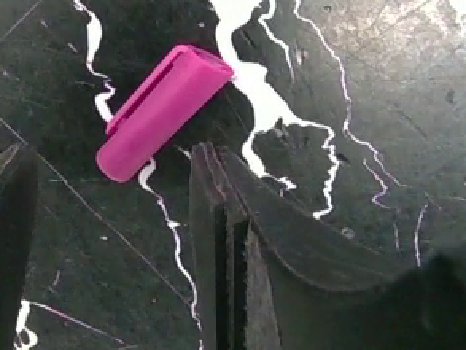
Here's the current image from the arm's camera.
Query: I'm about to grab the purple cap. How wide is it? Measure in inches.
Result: 0.6 inches
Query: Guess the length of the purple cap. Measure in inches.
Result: 1.7 inches
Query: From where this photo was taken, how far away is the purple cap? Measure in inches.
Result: 6.0 inches
